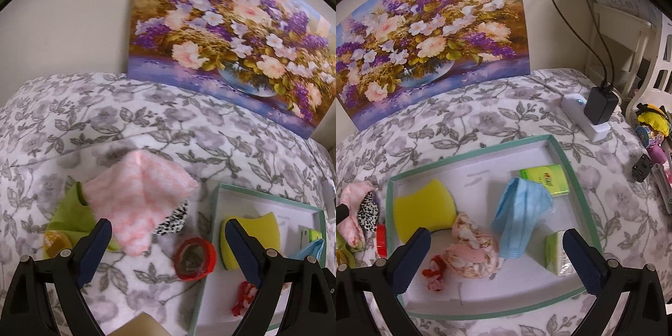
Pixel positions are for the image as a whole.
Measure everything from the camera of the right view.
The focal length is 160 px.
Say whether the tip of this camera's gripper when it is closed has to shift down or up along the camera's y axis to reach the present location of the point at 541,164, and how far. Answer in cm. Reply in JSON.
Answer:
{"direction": "up", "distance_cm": 5.4}

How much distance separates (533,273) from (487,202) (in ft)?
0.394

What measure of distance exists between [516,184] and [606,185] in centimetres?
16.5

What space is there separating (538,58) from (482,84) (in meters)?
0.209

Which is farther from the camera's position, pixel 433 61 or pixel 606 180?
pixel 433 61

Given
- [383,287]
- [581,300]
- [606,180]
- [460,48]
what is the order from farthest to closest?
[460,48]
[606,180]
[581,300]
[383,287]

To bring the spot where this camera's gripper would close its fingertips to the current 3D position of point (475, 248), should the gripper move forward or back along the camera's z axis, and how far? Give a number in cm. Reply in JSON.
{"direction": "forward", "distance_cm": 3.3}

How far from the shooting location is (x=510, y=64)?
36.5cm

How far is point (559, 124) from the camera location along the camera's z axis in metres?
0.295

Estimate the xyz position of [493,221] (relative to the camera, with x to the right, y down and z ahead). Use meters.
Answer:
(-0.013, 0.067, 0.192)

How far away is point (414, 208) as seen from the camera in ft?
0.637

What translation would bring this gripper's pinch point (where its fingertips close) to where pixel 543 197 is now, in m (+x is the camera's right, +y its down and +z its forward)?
(0.054, -0.013, 0.057)

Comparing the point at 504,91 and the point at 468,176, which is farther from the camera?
the point at 504,91

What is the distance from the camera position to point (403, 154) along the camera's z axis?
28.7cm

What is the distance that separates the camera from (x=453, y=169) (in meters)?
0.255

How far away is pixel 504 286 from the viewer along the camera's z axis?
0.165 metres

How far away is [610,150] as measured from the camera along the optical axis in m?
0.260

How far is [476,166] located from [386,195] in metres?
0.165

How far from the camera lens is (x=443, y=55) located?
306 mm

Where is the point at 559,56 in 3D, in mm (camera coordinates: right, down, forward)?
(192, -381, 415)

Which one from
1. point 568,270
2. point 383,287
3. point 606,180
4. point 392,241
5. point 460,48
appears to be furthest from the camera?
point 460,48

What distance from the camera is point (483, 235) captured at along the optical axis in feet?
0.577

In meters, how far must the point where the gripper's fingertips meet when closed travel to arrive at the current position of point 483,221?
0.092

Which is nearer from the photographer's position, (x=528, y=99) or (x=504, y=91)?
(x=528, y=99)

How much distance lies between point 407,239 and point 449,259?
7.3cm

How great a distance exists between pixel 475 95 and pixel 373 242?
0.397 metres

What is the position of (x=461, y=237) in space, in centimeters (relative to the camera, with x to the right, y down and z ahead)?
(-4.8, 7.8, 16.4)
